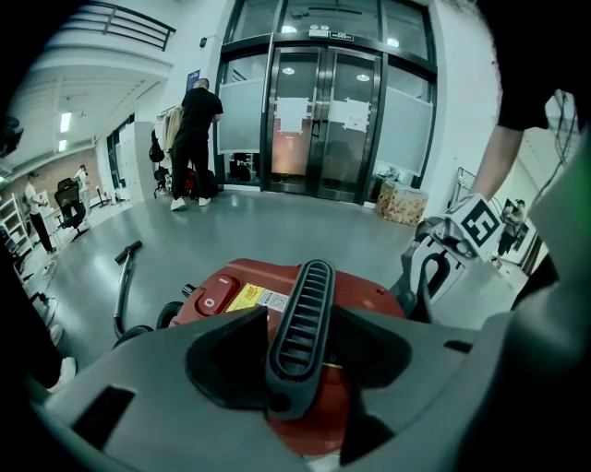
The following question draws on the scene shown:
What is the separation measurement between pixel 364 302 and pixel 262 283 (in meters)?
0.119

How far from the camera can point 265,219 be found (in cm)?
142.4

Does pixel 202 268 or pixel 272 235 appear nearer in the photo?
pixel 202 268

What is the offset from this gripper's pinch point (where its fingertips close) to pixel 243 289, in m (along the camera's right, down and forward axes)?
(-0.074, 0.009, 0.045)

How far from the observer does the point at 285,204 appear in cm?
188.5

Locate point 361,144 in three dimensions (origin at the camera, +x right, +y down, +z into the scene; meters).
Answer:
(0.951, -1.403, 1.766)

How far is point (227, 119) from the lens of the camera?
72.43 inches

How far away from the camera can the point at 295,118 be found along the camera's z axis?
5.687ft

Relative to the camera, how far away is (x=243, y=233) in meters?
1.143

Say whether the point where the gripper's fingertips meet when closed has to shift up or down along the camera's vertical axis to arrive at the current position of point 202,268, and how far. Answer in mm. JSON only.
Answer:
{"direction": "down", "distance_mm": 138}

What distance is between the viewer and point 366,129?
1.639m

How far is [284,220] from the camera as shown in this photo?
1448 millimetres

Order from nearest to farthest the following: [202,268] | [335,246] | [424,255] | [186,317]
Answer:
[186,317] < [424,255] < [202,268] < [335,246]

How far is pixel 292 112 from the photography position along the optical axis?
66.37 inches

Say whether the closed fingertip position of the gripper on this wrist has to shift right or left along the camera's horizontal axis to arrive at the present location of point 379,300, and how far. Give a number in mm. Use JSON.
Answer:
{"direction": "right", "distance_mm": 82}

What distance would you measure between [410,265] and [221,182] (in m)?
3.000

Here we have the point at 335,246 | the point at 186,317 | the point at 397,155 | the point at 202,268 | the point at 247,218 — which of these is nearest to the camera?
the point at 186,317

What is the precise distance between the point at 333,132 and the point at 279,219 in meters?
1.593

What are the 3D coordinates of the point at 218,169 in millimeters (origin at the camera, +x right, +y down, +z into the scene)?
(-1533, -1308, 2306)

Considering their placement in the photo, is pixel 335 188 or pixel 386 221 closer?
pixel 386 221

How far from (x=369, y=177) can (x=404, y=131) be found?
976 mm

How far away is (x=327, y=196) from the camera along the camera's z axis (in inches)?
90.05

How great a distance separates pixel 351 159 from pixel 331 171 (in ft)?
1.194

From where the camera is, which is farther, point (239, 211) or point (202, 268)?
point (239, 211)

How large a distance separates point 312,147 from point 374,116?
1.058m

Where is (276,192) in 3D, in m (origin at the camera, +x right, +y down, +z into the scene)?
(-0.385, -0.797, 2.381)

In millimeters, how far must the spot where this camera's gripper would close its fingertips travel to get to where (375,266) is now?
1038
